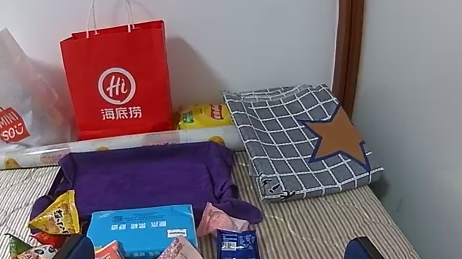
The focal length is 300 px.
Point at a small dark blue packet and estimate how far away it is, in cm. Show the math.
Pixel: (233, 245)
Edge pixels: (217, 247), (258, 246)
Size in pixels = √((258 - 217)² + (247 - 246)²) = 41 px
Real size ≈ 5.7 cm
Distance from the camera = focal length · real size / size in pixels = 300 · 5.7 / 41 = 41.7 cm
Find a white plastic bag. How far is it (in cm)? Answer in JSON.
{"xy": [13, 106], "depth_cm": 53.9}
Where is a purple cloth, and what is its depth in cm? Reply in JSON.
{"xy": [193, 171], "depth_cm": 58.3}
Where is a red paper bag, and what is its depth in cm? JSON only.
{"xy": [115, 67], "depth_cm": 57.8}
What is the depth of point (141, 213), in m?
0.413
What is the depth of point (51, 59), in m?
0.649
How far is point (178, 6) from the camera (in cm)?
63.9
